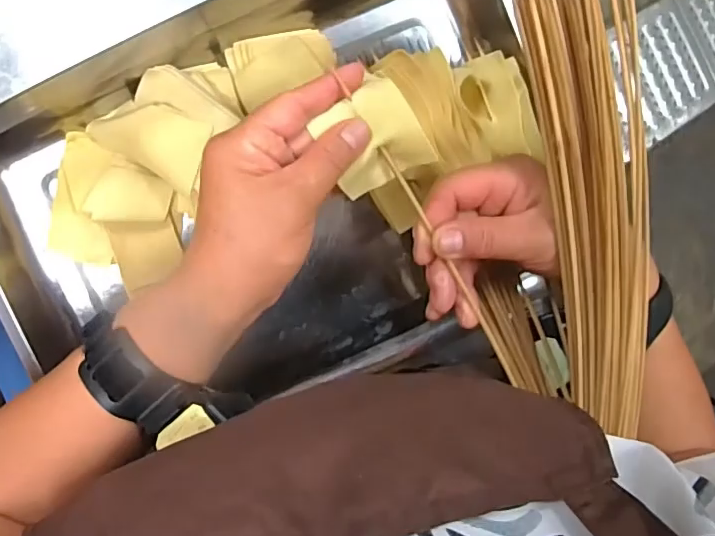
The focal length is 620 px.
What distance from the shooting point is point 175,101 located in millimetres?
352

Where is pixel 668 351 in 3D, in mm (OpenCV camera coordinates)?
(198, 61, 355)

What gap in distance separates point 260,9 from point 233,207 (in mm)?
166

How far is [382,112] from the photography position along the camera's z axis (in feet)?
0.985

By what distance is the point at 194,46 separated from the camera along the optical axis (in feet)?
1.213

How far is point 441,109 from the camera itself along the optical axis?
359mm

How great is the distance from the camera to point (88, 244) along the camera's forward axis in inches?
15.16

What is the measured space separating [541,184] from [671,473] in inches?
6.45

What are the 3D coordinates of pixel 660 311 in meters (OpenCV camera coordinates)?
(0.188, 0.035, 0.350)

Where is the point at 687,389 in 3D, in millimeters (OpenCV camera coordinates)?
(217, 88, 358)

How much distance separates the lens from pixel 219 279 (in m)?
0.279

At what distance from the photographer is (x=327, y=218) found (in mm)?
426

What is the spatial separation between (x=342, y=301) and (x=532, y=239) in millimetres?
168

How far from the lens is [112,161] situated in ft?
1.228

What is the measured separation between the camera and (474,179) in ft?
1.042
